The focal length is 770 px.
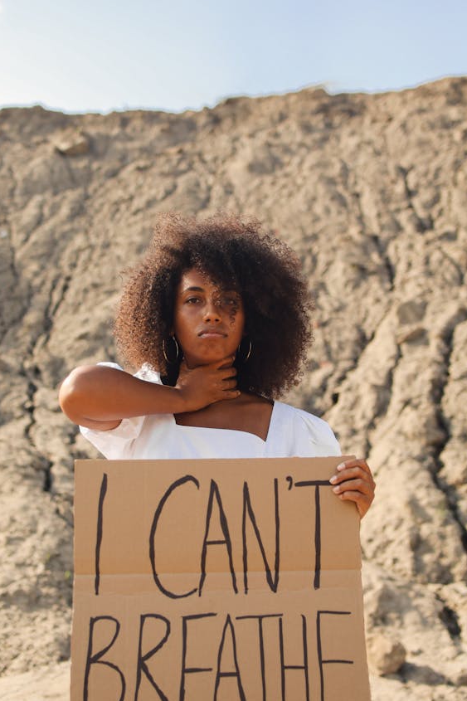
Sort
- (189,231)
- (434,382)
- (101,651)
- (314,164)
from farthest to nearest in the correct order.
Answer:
(314,164), (434,382), (189,231), (101,651)

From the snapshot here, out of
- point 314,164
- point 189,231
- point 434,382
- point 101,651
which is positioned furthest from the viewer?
point 314,164

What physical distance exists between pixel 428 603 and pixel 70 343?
16.5 feet

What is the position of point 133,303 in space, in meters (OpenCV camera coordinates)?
(-0.33, -0.16, 2.55)

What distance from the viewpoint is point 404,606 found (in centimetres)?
537

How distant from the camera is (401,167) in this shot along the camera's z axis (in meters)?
10.5

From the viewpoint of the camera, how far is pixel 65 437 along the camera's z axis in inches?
292

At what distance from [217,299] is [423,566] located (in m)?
4.28

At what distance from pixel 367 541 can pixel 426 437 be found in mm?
1207

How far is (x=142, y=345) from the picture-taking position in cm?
247

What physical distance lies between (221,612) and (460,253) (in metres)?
7.71

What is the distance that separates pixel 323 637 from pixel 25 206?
10.3 metres

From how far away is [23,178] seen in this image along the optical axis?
1142cm

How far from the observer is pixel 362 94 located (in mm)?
11878

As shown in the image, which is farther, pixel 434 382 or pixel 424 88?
pixel 424 88

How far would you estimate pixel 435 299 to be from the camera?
8390 mm

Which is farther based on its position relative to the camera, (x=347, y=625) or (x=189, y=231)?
(x=189, y=231)

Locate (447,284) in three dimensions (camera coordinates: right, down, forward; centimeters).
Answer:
(235, -72, 849)

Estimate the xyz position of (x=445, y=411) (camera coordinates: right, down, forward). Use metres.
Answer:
(1.95, 0.57, 7.14)

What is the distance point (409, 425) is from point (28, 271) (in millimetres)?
5508

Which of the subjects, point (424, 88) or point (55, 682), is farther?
point (424, 88)

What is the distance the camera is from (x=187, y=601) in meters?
1.70

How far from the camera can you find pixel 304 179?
10595 millimetres
